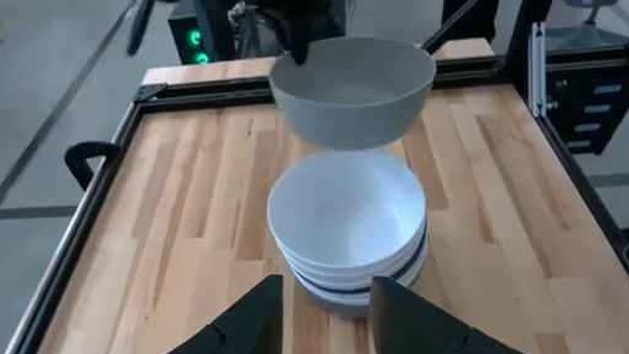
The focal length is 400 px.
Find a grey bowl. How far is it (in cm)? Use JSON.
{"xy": [362, 116], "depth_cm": 35.1}
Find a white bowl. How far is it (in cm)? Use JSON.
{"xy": [348, 202], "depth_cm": 44.3}
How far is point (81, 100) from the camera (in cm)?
259.2
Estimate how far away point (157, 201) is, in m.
0.644
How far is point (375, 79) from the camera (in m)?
0.434
